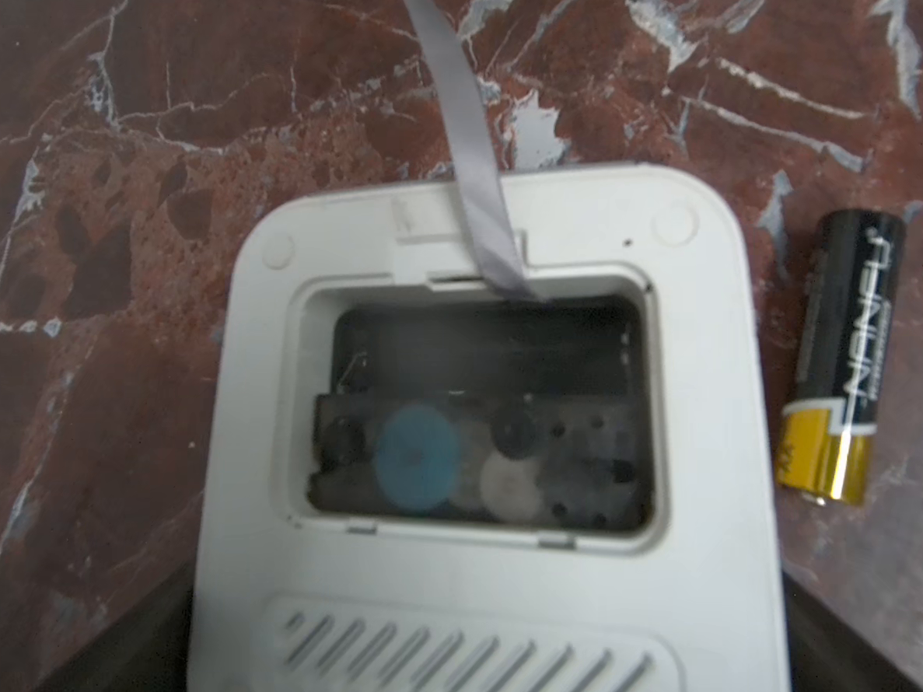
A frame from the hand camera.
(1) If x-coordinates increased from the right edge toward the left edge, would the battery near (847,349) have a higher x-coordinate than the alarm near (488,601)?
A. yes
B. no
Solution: B
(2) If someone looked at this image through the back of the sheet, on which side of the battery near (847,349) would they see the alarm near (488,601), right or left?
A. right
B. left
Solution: A
